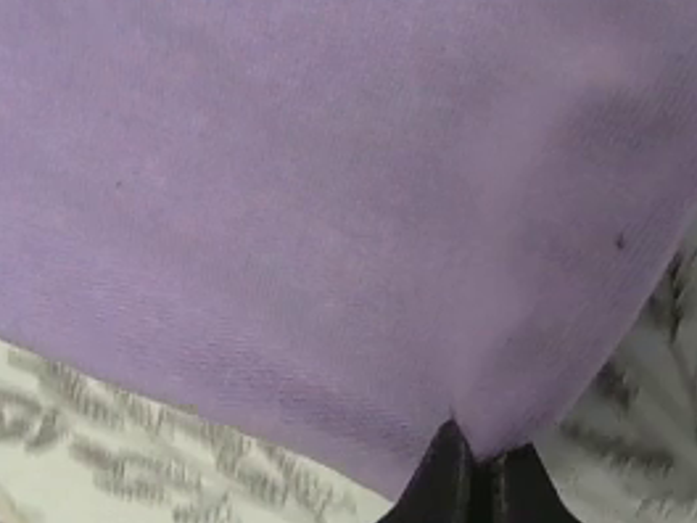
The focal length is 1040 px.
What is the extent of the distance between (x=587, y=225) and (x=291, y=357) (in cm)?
5.3

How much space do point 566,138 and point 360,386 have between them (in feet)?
0.17

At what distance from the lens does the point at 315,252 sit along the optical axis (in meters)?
0.15

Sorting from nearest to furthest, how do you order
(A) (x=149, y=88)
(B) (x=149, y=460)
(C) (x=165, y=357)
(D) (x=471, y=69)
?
(D) (x=471, y=69) → (A) (x=149, y=88) → (C) (x=165, y=357) → (B) (x=149, y=460)

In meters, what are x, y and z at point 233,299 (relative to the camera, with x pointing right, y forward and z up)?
(-0.017, 0.159, -0.006)

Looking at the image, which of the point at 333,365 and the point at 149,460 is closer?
the point at 333,365

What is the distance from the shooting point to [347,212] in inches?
5.64

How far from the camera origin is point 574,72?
0.12 metres

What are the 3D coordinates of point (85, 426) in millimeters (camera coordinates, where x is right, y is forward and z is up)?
(-49, 205, -32)

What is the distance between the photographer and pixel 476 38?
123mm

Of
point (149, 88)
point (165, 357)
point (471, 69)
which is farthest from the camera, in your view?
point (165, 357)

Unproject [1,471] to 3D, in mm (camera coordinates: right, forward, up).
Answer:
(-72, 227, -44)

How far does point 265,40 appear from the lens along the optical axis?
136 mm

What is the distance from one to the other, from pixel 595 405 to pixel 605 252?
0.03 m

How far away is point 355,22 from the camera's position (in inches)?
5.08

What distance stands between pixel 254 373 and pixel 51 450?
0.07 meters

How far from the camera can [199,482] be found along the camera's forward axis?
19.8 centimetres

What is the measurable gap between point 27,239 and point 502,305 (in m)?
0.08

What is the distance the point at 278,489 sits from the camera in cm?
18.8

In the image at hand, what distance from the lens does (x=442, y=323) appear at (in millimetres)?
144

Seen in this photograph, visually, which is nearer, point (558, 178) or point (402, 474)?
point (558, 178)

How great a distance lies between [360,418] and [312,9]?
62 mm

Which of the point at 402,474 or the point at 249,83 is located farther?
the point at 402,474
